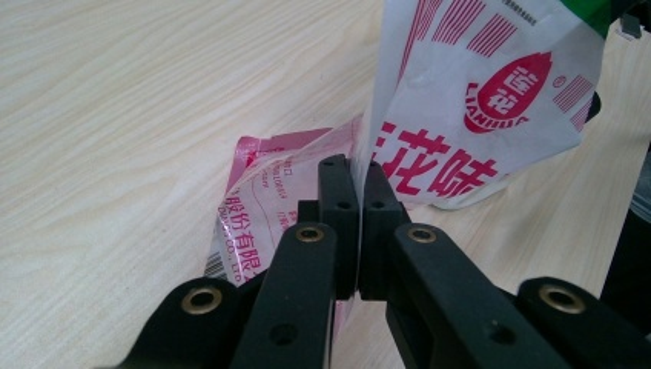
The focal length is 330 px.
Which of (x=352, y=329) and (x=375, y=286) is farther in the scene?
(x=352, y=329)

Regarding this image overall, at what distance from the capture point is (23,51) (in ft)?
0.773

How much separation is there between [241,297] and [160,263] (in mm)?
137

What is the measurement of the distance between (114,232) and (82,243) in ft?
0.052

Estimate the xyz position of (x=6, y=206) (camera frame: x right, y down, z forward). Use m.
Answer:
(-0.172, 0.012, 0.179)

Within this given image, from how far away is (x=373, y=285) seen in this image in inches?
3.24

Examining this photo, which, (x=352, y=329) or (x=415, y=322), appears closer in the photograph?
(x=415, y=322)

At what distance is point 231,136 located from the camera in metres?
0.225

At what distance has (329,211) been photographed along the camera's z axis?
8.1cm

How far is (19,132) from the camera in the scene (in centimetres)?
20.2

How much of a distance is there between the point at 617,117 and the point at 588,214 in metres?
0.128

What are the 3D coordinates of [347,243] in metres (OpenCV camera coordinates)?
(0.006, 0.014, 0.082)

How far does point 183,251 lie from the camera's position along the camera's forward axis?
18.1 cm

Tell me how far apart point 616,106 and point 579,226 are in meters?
0.158

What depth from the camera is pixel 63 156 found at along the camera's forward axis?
0.199 m

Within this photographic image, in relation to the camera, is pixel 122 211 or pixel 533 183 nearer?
pixel 122 211

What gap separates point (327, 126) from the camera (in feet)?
0.794
